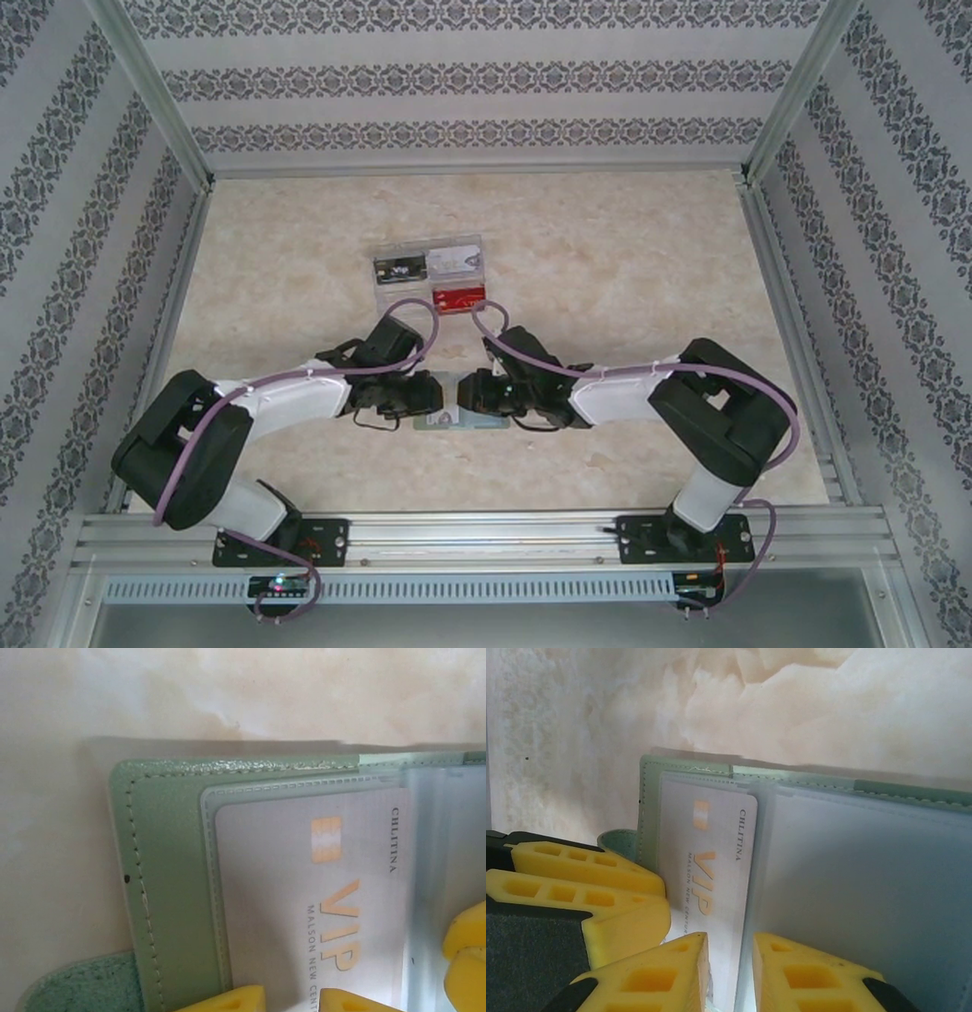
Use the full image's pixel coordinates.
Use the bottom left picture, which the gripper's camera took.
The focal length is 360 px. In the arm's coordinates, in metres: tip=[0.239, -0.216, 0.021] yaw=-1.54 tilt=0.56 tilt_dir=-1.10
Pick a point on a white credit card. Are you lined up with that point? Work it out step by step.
White credit card: at (304, 887)
Going straight down, the gripper lands at: (288, 1001)
Error right in the picture ≈ 0.004 m
Error up in the picture ≈ 0.030 m
Picture right, in the arm's axes = (cos(yaw), sin(yaw)) = (cos(-1.54), sin(-1.54)) = (0.031, -1.000)
Picture up, in the arm's axes = (-sin(yaw), cos(yaw)) = (1.000, 0.031)
Move = error right * picture right + error up * picture up = 0.004 * (0.031, -1.000) + 0.030 * (1.000, 0.031) = (0.030, -0.003) m
Goal = tip + move = (0.239, -0.216) + (0.030, -0.003) = (0.269, -0.219) m
Length of the move = sqrt(0.030^2 + (-0.003)^2) = 0.030 m
Lined up (within 0.02 m)? 0.030 >= 0.02, so no
